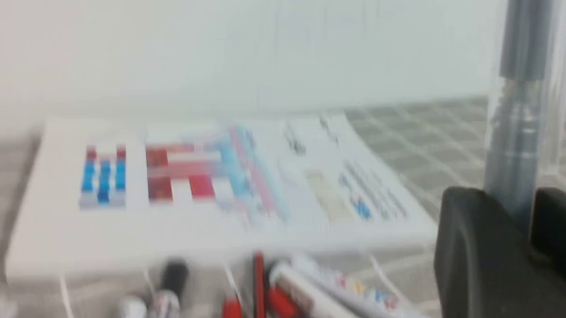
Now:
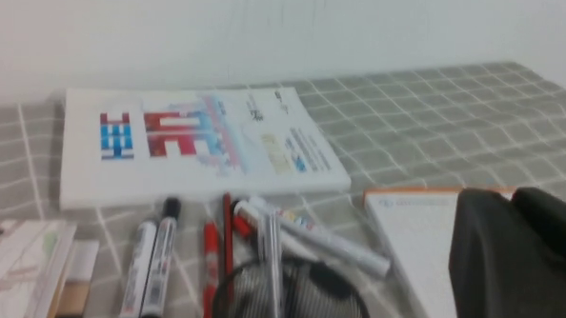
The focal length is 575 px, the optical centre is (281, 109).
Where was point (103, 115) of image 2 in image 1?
[90, 149]
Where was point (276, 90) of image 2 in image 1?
[321, 117]
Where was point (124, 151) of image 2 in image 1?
[113, 196]
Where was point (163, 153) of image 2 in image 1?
[168, 197]
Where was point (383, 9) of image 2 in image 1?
[452, 16]
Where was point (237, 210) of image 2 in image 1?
[275, 279]
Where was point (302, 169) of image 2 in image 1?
[367, 217]
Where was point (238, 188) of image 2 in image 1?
[275, 245]
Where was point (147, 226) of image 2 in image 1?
[130, 305]
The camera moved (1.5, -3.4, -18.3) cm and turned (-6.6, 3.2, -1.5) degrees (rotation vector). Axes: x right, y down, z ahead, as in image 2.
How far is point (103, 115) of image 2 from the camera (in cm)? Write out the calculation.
Same point in image 1: (90, 149)
Lens distortion: small
Without the rotation = (90, 149) rotated by (6.6, -3.2, 1.5) degrees = (54, 77)
Disparity in x = 54 - 103 = -49 px
Pixels from centre = 54 - 281 = -227 px
Depth = (focal length * move right - pixels from centre * move ahead) / disparity = (575 * 1.5 - (-227) * (-18.3)) / (-49) = (862.5 - 4154.1) / (-49) = -3291.6 / (-49) = 67.2 cm
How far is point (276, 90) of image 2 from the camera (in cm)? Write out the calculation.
Same point in image 1: (321, 117)
Lens distortion: small
Without the rotation = (321, 117) rotated by (6.6, -3.2, 1.5) degrees = (290, 51)
Disparity in y = 51 - 90 = -39 px
Pixels from centre = 51 - 109 = -58 px
Depth = (focal length * move down - pixels from centre * move ahead) / disparity = (575 * (-3.4) - (-58) * (-18.3)) / (-39) = (-1955 - 1061.4) / (-39) = -3016.4 / (-39) = 77.3 cm
